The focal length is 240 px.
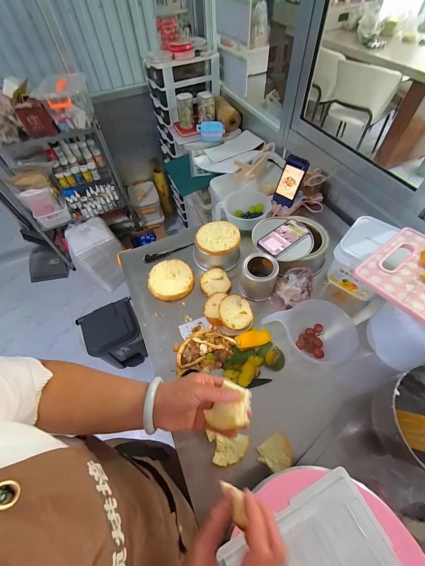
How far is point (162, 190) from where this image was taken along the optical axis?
5.767 feet

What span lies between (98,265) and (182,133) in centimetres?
86.4

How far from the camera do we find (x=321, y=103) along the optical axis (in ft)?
7.314

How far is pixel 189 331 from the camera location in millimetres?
666

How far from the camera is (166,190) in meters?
1.764

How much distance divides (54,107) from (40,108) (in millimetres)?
57

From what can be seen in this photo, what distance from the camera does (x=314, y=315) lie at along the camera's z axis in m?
0.621

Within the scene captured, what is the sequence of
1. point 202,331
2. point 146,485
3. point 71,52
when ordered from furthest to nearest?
point 71,52
point 202,331
point 146,485

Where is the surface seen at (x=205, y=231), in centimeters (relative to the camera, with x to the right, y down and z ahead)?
(-2.0, -15.6, 74.7)

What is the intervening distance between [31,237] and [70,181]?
500 millimetres

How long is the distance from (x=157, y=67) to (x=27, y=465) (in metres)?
1.481

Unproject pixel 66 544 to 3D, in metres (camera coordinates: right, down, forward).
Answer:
(-0.116, 0.207, 0.193)

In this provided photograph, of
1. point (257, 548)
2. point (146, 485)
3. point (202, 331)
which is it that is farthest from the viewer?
point (202, 331)

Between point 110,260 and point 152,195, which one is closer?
point 110,260

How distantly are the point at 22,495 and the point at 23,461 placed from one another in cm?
2.9

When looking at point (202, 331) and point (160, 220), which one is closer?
point (202, 331)

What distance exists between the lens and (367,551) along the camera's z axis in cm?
33.4

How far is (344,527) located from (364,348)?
43.4 centimetres

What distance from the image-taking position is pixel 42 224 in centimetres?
135.7

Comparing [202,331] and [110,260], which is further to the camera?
[110,260]

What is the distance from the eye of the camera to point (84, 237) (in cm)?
139.7

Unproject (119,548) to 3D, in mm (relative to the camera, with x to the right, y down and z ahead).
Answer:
(-88, 251, 231)

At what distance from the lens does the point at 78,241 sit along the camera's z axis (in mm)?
1428
